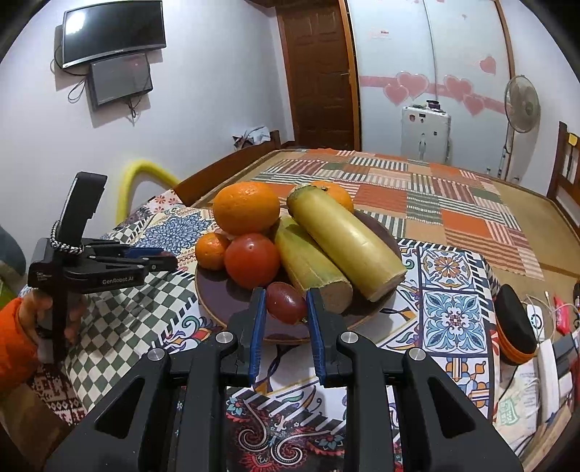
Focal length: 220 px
<question>Give me the range from the camera to the spot at pixel <459, 189>. [cm] Roughly is fine. Just the number.</question>
<answer>71</answer>
<question>The spot at pixel <236, 82> — depth, in cm? Roughly is fine. Just the number.</question>
<answer>167</answer>
<question>Quick one: the tomato near <252, 260> nearer the lens than the spot at pixel <193, 225>?</question>
<answer>Yep.</answer>
<question>Along the viewing direction, how far away is the spot at pixel <332, 100>, in cm? Roughly is fine. Just the number.</question>
<answer>216</answer>
<question>Depth estimate for the spot at pixel <243, 225>, please. [cm] Roughly is fine. Just the number.</question>
<answer>19</answer>
